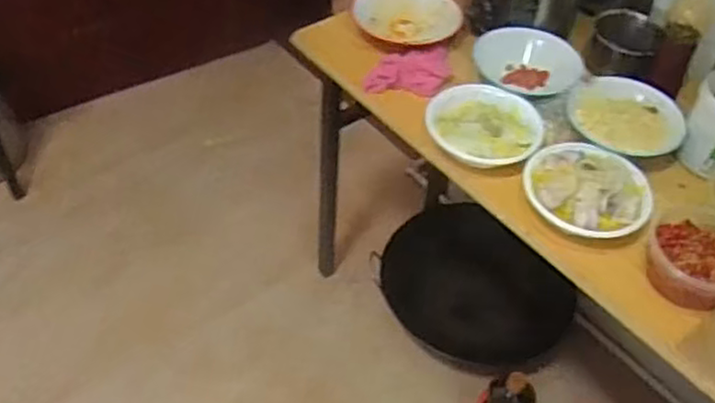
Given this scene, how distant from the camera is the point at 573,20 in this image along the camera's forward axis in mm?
1221

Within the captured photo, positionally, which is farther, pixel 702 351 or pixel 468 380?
pixel 468 380

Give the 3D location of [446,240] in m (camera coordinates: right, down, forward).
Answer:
(0.227, 0.100, 1.831)

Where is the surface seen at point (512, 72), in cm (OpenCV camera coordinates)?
(25.0, -20.8, 115.0)

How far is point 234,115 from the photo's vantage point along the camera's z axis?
6.905 ft

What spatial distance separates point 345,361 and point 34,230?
0.877m

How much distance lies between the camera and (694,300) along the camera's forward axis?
85.6cm

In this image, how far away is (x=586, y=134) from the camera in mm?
1014

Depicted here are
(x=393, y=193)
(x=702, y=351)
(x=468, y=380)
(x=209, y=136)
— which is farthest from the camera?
(x=209, y=136)

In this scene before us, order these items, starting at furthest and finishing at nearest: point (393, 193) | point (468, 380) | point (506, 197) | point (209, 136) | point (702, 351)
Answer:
point (209, 136) → point (393, 193) → point (468, 380) → point (506, 197) → point (702, 351)

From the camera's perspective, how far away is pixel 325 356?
5.257 feet

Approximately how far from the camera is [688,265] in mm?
888

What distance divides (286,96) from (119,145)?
1.623 ft

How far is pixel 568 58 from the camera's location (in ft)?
3.643

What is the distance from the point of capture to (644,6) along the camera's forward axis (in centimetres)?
120.9

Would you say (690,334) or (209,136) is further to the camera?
(209,136)

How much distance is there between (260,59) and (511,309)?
103.8cm

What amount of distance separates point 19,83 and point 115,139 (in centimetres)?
27.8

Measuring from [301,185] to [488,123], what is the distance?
40.72 inches

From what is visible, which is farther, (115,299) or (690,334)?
(115,299)

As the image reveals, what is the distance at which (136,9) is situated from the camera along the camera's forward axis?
2.009m

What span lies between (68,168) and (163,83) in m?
0.375

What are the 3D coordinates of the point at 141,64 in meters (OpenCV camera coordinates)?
(-0.623, -0.393, 2.067)
